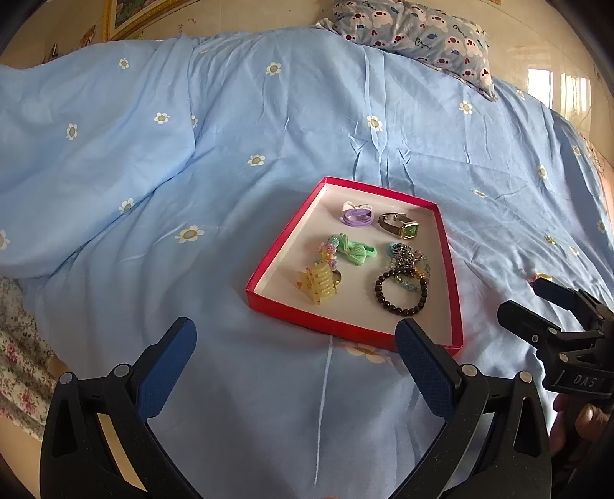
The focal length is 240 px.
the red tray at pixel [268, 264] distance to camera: 25.1cm
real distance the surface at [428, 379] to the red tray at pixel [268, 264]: 20.0cm
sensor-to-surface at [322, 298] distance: 23.3cm
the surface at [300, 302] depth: 23.4cm
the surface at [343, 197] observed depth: 40.7cm
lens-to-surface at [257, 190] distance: 46.4cm
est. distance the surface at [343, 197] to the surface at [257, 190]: 17.4cm
